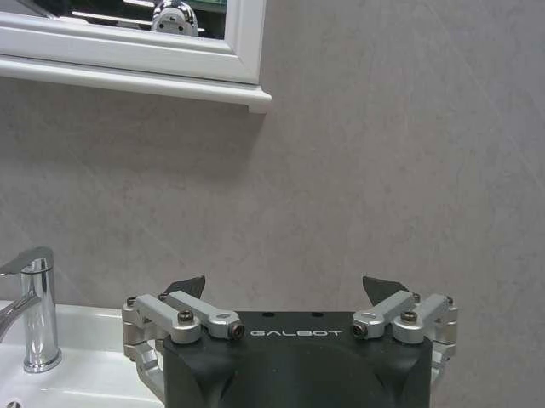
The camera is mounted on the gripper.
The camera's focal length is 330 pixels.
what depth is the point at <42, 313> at 19.5 inches
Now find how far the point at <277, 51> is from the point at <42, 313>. 21.3 inches
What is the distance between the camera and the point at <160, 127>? 21.2 inches
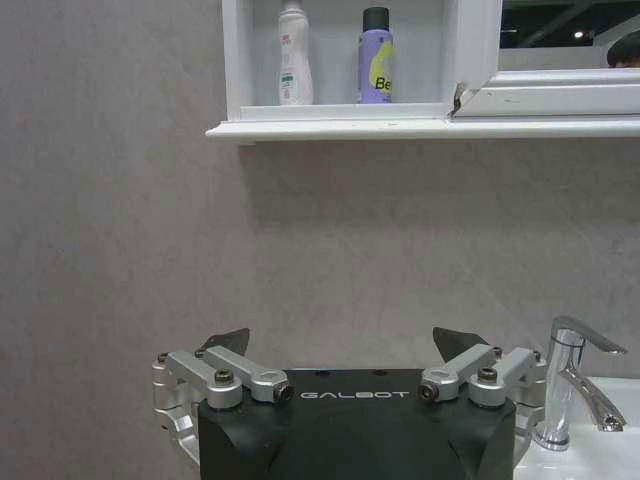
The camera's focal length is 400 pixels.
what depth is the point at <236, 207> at 24.7 inches
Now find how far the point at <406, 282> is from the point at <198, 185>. 14.3 inches
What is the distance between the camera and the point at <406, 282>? 24.6 inches
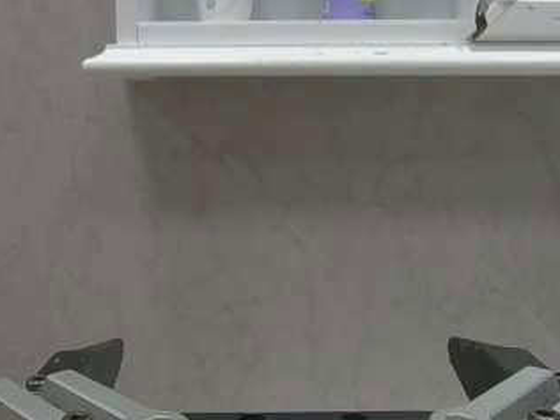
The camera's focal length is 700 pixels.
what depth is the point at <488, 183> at 25.8 inches
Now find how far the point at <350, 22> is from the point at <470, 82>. 6.3 inches
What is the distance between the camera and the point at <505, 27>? 20.7 inches
